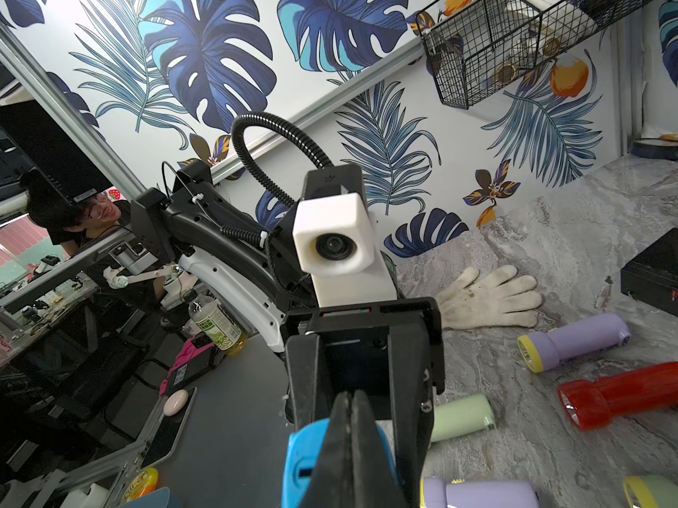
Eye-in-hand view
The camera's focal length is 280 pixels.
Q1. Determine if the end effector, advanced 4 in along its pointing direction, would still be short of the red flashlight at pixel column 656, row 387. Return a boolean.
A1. true

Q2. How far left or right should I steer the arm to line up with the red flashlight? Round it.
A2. right: 12 in

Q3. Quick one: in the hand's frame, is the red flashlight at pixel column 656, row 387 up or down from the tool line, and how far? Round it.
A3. down: 6 in

